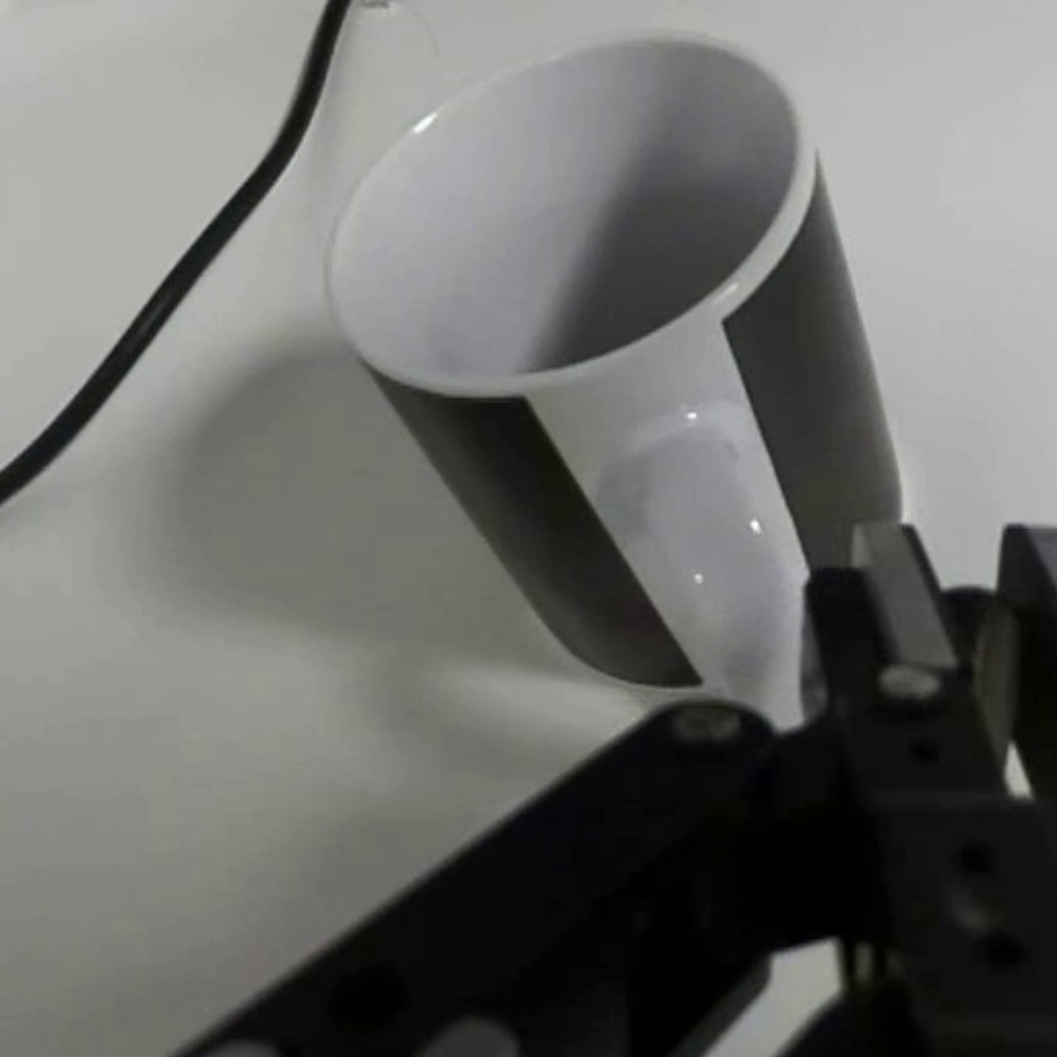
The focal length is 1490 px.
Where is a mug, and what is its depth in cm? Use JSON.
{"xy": [585, 269], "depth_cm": 30.9}
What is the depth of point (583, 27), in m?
0.479
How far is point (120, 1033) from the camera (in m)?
0.290
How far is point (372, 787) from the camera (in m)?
0.310
